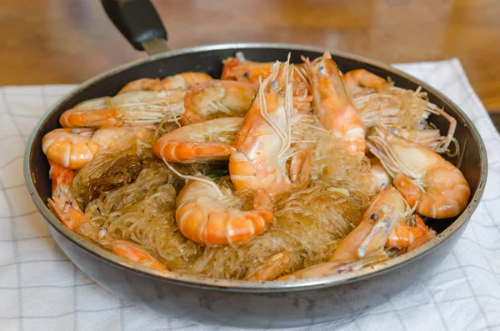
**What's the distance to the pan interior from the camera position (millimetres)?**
It's roughly 688 millimetres from the lens.

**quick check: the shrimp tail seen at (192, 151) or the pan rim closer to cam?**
It looks like the pan rim is nearer.

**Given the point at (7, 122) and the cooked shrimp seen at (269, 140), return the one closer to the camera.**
Closer: the cooked shrimp seen at (269, 140)

